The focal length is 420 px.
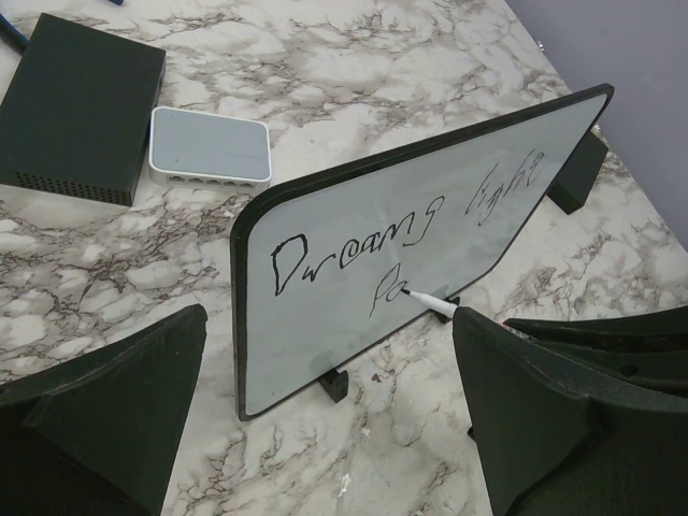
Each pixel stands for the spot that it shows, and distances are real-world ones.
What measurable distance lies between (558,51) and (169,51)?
0.67 metres

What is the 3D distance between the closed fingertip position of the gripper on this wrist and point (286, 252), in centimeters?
4.1

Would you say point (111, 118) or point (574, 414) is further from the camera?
point (111, 118)

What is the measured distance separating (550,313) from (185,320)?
0.46 meters

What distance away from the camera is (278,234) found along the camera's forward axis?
0.16 m

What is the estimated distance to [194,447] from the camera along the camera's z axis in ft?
0.97

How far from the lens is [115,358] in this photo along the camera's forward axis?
95 millimetres

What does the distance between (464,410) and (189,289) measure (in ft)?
0.88

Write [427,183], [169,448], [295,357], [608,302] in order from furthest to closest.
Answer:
1. [608,302]
2. [295,357]
3. [427,183]
4. [169,448]

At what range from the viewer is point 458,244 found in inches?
12.32

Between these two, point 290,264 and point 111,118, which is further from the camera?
point 111,118

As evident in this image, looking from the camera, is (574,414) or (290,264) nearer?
(574,414)

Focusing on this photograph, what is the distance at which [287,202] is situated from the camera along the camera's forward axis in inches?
6.04

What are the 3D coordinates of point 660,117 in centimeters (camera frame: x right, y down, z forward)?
(49.3, -22.9, 65.6)

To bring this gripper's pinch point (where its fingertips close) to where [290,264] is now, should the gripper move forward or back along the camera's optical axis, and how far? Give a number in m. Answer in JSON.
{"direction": "forward", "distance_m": 0.036}

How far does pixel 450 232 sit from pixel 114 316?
9.89 inches

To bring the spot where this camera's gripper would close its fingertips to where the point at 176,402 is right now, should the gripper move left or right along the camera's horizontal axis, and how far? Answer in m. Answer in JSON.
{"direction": "left", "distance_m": 0.044}

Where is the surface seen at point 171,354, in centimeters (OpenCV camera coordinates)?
(-5.0, 2.6, 11.9)

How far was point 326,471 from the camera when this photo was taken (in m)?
0.33

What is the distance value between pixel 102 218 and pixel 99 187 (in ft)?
0.09

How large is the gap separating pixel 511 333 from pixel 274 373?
0.605 feet

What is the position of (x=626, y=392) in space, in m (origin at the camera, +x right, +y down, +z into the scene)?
(0.049, 0.023, 0.074)

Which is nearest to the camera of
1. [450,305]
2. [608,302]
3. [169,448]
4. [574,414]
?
[574,414]

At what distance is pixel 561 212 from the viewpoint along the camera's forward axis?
56.9cm

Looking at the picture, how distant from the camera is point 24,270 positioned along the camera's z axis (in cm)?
29.9

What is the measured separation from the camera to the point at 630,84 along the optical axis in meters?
0.67

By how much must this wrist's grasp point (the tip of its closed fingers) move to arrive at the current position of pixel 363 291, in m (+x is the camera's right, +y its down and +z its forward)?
(0.017, -0.001, 0.112)
